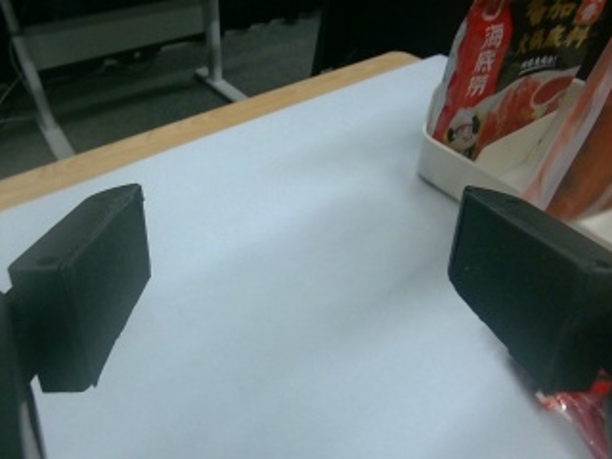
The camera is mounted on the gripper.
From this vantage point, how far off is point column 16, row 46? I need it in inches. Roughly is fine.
51 in

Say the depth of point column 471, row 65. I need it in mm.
347 mm

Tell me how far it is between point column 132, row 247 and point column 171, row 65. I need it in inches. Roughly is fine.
88 in

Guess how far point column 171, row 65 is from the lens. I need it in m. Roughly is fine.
2.06 m

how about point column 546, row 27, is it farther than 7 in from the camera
Yep

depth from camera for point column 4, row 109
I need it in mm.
1618 mm

